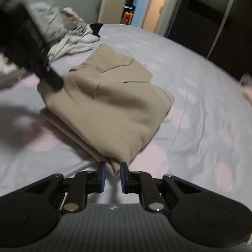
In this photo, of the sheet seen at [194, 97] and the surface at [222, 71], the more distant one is the surface at [222, 71].
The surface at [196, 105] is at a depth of 37.2 cm.
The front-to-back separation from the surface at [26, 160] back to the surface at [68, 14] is 23.4 cm.
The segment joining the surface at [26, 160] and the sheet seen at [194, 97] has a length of 44.7 cm.
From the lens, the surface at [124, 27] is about 106.1 cm away.
